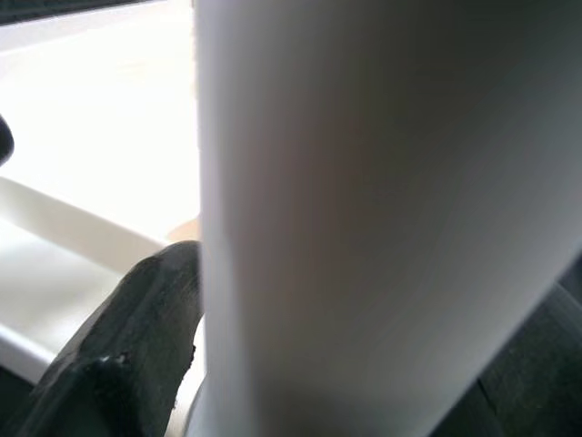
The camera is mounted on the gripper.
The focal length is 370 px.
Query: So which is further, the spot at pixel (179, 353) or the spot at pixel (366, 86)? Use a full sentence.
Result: For the spot at pixel (179, 353) versus the spot at pixel (366, 86), the deeper object is the spot at pixel (179, 353).
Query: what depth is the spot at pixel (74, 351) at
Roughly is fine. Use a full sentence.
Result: The z-distance from the camera to the spot at pixel (74, 351) is 6 centimetres.
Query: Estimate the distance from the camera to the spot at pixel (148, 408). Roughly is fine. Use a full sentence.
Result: The spot at pixel (148, 408) appears at a camera distance of 6 centimetres.
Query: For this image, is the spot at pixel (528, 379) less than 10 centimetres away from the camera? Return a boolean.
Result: True
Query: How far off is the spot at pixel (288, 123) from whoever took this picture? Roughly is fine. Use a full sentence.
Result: As far as I can tell, the spot at pixel (288, 123) is 5 centimetres from the camera.
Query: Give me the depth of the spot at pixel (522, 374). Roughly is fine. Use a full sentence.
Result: The depth of the spot at pixel (522, 374) is 6 centimetres.
